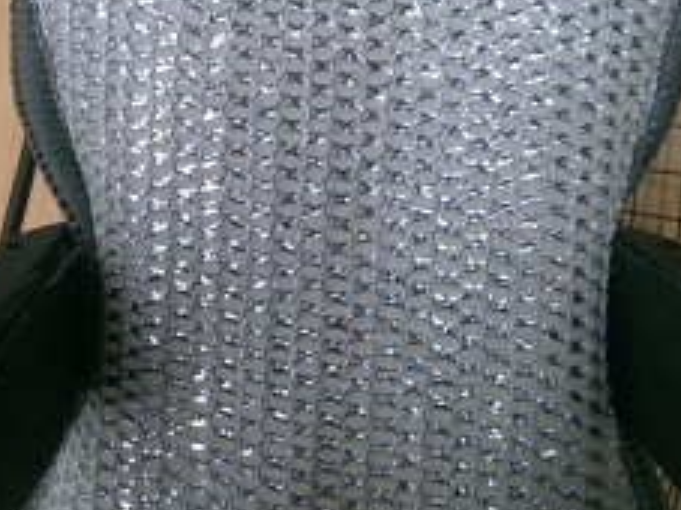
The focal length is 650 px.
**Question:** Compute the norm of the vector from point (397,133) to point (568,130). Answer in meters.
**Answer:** 0.022

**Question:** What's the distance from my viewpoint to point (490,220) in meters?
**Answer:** 0.086

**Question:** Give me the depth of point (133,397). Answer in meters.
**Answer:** 0.087

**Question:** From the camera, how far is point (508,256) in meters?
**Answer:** 0.087

